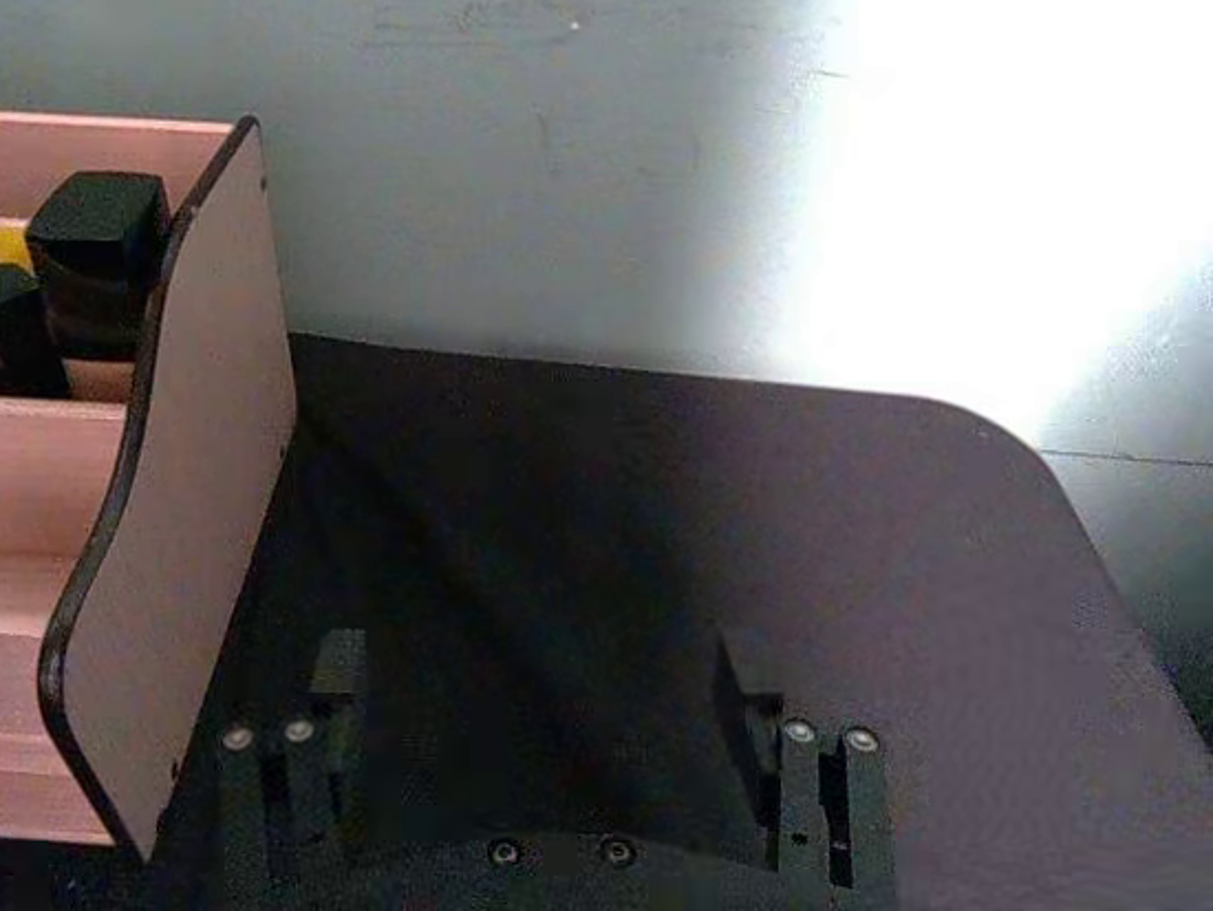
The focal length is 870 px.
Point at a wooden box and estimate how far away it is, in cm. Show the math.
Pixel: (25, 567)
Edges: (48, 118), (48, 837)
Apparent size = 837 − 118 = 719 px
True size ≈ 22.7 cm
Distance from the camera = focal length × true size ÷ apparent size = 870 × 22.7 ÷ 719 = 27.5 cm
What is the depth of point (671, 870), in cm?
10.2
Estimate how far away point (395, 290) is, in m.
0.423
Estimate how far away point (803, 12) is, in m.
0.327
